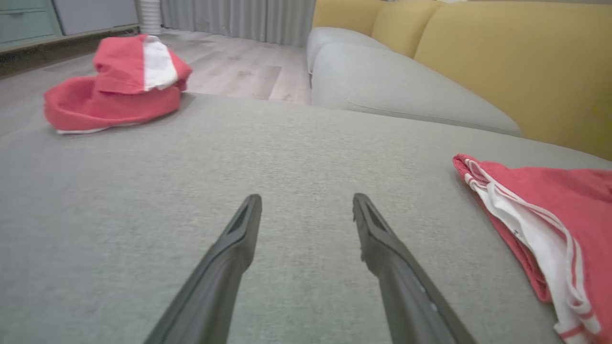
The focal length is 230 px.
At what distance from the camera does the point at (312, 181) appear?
9 in
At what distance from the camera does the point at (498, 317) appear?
6 in
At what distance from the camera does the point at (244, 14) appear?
121 in
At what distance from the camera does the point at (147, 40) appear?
13 in
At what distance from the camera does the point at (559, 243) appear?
7 in
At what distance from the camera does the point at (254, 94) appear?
58 in
